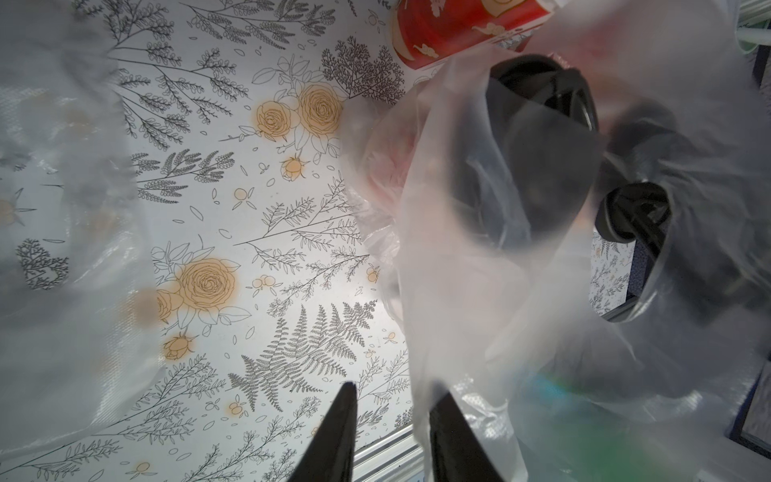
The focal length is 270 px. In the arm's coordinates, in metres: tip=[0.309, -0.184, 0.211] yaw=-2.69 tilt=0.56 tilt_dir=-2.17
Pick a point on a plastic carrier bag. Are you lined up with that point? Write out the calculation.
Plastic carrier bag: at (78, 305)
Where the gripper would land: (293, 258)
Offset right in the picture ~ -0.150 m
Offset up in the picture ~ -0.014 m
Picture right, in the arm's axes = (cos(yaw), sin(yaw)) = (cos(-2.69), sin(-2.69)) = (-0.900, -0.436)
Picture up, in the arm's axes = (-sin(yaw), cos(yaw)) = (0.436, -0.900)
Move = offset right * picture right + offset up * picture up = -0.150 * (-0.900, -0.436) + (-0.014) * (0.436, -0.900) = (0.129, 0.078) m
Target = tip + move = (0.309, -0.184) + (0.129, 0.078) = (0.438, -0.106) m
Distance to move = sqrt(0.129**2 + 0.078**2) = 0.151 m
Lined up (within 0.02 m)? 0.151 >= 0.02, so no
